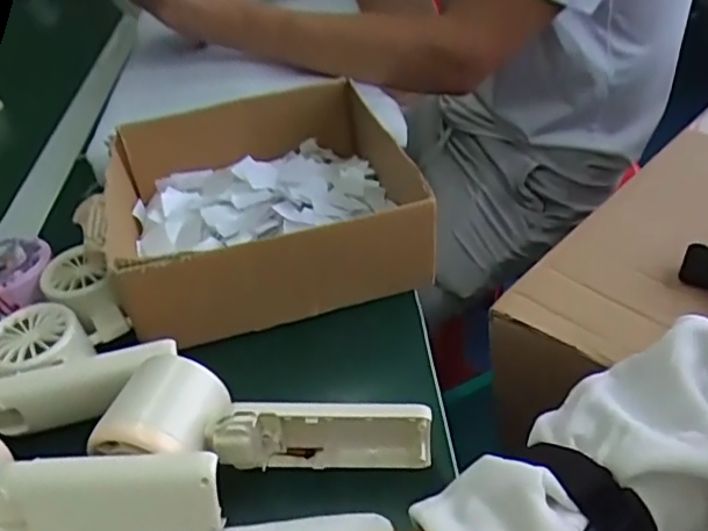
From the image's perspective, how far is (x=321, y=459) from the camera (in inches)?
13.36

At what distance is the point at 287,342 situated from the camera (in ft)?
1.365

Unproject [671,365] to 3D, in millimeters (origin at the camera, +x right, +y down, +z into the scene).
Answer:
(149, 47, 305)

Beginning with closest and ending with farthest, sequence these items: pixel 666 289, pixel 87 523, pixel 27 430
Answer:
pixel 87 523
pixel 27 430
pixel 666 289

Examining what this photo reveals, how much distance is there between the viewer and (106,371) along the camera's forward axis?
1.183 feet

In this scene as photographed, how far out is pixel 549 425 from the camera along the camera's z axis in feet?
1.054

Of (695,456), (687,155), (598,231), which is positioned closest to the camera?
(695,456)

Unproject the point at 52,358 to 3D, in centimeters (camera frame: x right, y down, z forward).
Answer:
(-17.2, 5.3, 36.9)

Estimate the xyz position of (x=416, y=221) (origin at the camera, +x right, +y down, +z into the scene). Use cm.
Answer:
(3.9, -2.7, 40.0)

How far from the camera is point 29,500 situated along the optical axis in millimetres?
294

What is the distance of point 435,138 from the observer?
0.867 meters

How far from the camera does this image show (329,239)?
0.383m

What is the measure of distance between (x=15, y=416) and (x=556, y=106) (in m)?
0.624

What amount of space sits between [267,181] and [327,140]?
10.9 cm

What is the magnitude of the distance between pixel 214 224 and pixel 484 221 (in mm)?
449

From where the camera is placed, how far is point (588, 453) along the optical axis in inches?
11.05

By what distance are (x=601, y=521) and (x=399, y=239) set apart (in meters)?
0.203

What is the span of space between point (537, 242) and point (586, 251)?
34.3cm

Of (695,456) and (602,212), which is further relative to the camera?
(602,212)

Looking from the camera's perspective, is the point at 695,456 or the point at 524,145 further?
the point at 524,145

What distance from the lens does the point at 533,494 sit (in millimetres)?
253

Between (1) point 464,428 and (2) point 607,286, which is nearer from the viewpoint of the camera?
(2) point 607,286

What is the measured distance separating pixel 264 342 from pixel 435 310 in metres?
0.490
